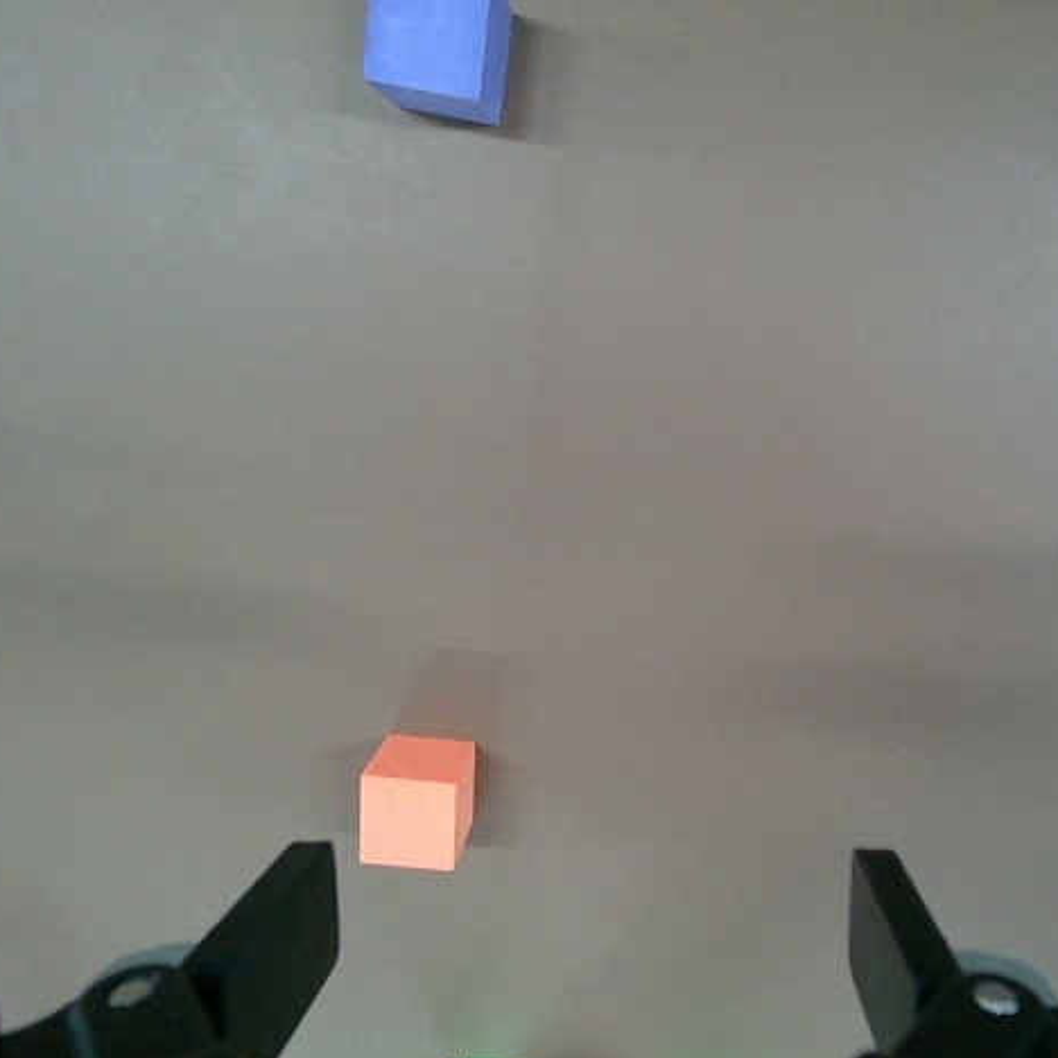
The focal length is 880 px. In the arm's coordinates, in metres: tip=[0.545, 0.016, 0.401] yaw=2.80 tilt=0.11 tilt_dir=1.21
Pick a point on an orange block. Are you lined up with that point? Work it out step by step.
Orange block: at (414, 778)
Going straight down, the gripper lands at: (636, 495)
Error right in the picture ≈ -0.140 m
Error up in the picture ≈ -0.170 m
Picture right, in the arm's axes = (cos(yaw), sin(yaw)) = (cos(2.80), sin(2.80)) = (-0.942, 0.335)
Picture up, in the arm's axes = (-sin(yaw), cos(yaw)) = (-0.335, -0.942)
Move = error right × picture right + error up × picture up = -0.140 × (-0.942, 0.335) + (-0.170) × (-0.335, -0.942) = (0.189, 0.113) m
Goal = tip + move = (0.545, 0.016) + (0.189, 0.113) = (0.734, 0.129) m
Distance to move = √(0.189² + 0.113²) = 0.220 m
Lined up (within 0.02 m)? 0.220 ≥ 0.02, so no
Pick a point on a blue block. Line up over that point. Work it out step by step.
Blue block: at (435, 55)
Going straight down, the gripper lands at: (636, 495)
Error right in the picture ≈ -0.096 m
Error up in the picture ≈ 0.237 m
Picture right, in the arm's axes = (cos(yaw), sin(yaw)) = (cos(2.80), sin(2.80)) = (-0.942, 0.335)
Picture up, in the arm's axes = (-sin(yaw), cos(yaw)) = (-0.335, -0.942)
Move = error right × picture right + error up × picture up = -0.096 × (-0.942, 0.335) + 0.237 × (-0.335, -0.942) = (0.011, -0.255) m
Goal = tip + move = (0.545, 0.016) + (0.011, -0.255) = (0.556, -0.239) m
Distance to move = √(0.011² + (-0.255)²) = 0.255 m
Lined up before moving (within 0.02 m)? 0.255 ≥ 0.02, so no
